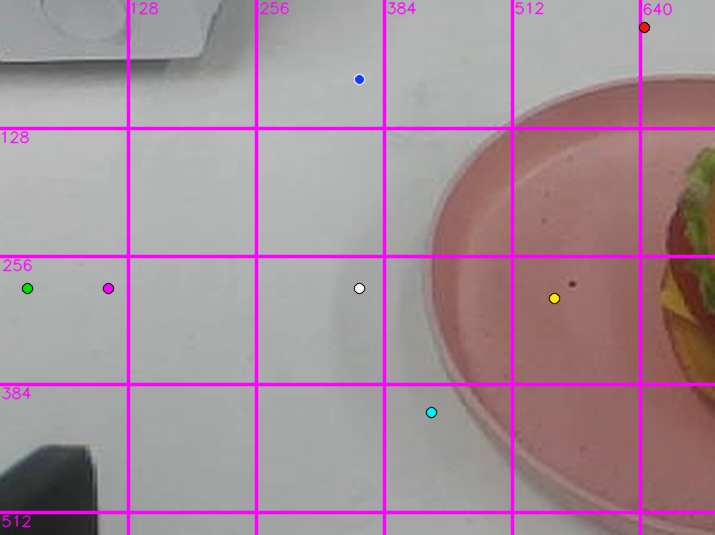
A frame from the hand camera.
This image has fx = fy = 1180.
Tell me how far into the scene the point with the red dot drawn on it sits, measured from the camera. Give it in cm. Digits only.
51.7
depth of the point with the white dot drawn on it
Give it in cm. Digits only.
43.4
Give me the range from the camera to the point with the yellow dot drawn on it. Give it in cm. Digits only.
42.0
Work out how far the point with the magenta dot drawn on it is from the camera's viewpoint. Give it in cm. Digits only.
44.4
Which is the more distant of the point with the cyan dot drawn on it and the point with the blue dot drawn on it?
point with the blue dot drawn on it
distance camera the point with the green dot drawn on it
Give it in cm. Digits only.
44.8
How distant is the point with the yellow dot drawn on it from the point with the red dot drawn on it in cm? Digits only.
16.3
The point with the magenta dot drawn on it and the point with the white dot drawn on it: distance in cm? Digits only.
9.2
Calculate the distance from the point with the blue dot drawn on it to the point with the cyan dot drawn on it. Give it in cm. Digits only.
17.3
